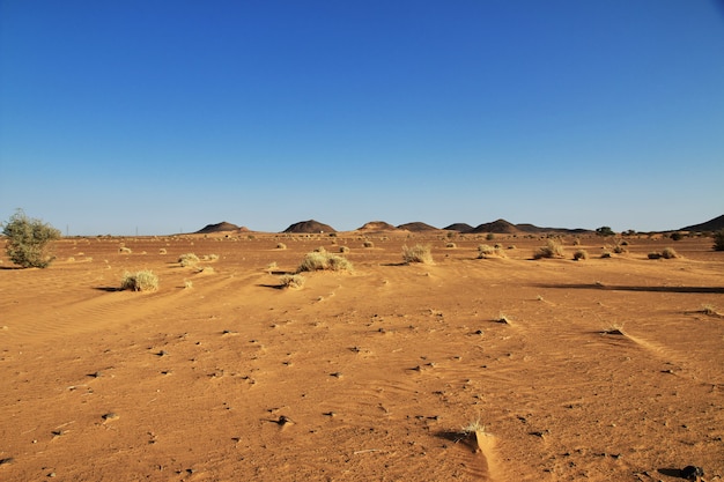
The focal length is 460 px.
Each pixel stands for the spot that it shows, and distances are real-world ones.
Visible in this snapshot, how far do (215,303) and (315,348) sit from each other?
15.5 feet

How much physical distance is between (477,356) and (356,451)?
10.1ft

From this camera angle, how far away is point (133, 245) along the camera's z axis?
42.3 m

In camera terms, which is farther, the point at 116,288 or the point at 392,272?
the point at 392,272

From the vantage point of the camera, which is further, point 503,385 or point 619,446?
point 503,385

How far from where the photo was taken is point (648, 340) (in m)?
7.05

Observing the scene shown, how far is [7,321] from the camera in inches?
346

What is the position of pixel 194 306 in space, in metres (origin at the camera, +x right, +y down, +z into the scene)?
(-3.75, 1.48, 10.27)

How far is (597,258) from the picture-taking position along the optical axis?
24.0 meters

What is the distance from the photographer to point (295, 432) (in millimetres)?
4012

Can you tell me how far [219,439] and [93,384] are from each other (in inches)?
92.4

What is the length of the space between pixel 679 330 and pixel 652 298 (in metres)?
3.71

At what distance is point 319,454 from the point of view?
11.9ft

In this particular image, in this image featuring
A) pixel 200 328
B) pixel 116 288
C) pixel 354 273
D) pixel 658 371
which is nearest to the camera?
pixel 658 371

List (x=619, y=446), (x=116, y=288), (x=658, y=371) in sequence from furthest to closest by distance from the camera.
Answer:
(x=116, y=288), (x=658, y=371), (x=619, y=446)

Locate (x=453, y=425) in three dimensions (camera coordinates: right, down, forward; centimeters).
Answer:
(82, 165, 409)

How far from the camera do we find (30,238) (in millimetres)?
18484

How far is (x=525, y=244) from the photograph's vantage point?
43.9 meters

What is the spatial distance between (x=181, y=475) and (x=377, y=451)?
1.48 meters

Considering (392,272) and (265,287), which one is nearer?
(265,287)

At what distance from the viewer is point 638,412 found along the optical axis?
14.3 feet

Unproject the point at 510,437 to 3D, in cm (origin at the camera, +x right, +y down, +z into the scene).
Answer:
(125, 166, 386)

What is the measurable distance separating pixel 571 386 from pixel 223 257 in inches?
956
